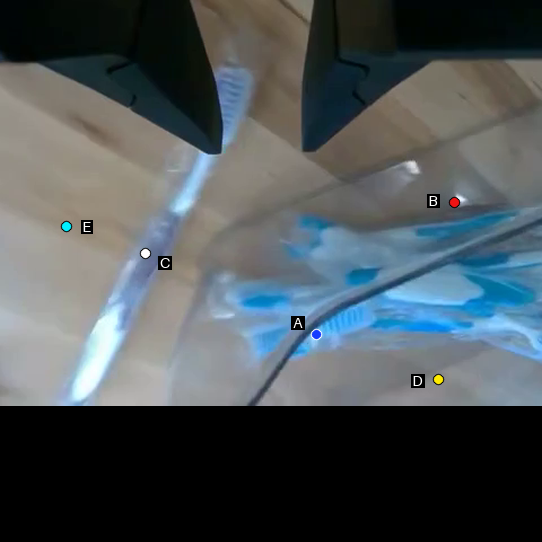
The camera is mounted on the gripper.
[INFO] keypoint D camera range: 22.4 cm.
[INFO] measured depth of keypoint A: 17.1 cm.
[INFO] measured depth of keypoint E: 15.6 cm.
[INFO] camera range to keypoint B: 17.5 cm.
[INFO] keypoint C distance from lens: 16.6 cm.
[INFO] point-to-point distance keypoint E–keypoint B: 17.7 cm.
